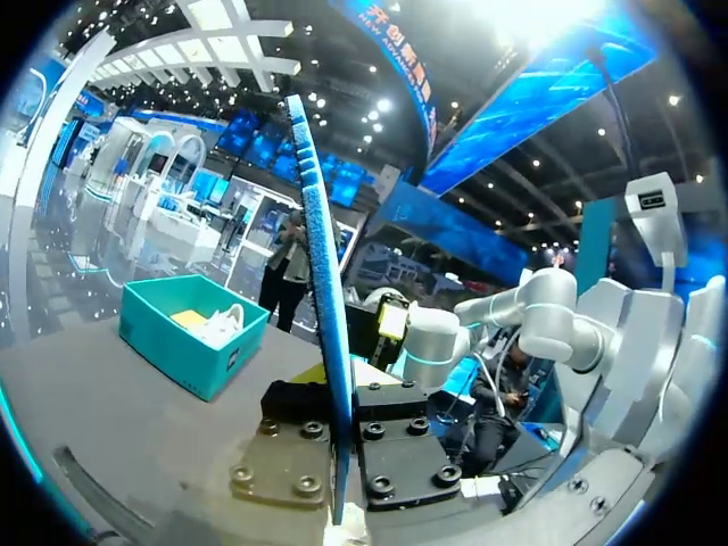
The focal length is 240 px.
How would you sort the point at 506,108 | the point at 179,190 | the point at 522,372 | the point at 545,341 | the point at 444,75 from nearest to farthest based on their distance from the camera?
the point at 545,341, the point at 522,372, the point at 506,108, the point at 444,75, the point at 179,190

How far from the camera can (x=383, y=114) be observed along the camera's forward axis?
4393 mm

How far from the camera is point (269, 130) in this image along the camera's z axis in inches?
217.27

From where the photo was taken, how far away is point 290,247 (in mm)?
2065

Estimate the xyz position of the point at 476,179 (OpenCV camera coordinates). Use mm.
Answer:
(2828, -2211, 4903)

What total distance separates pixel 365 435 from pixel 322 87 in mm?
5966

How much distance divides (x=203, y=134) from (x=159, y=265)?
14.958 feet

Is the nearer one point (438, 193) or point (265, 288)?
point (265, 288)

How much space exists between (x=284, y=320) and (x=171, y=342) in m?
1.912

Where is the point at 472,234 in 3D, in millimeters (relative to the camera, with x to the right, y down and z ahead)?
(1514, -491, 2865)

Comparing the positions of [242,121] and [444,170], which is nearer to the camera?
[444,170]

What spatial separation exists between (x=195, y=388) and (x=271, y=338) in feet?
1.638

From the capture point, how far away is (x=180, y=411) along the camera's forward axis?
1.013ft

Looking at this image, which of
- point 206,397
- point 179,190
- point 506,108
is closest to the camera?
point 206,397

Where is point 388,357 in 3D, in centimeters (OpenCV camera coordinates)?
(4.2, 11.2, 30.1)

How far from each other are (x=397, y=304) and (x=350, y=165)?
20.537 ft

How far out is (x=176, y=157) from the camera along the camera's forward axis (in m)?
4.022

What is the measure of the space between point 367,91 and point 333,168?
2294 millimetres

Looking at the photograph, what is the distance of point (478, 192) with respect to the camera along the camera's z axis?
5296 millimetres

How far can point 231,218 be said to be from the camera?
5.248m

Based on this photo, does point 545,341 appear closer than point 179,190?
Yes

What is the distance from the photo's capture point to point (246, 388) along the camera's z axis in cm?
50.3

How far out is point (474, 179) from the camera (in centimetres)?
492.0
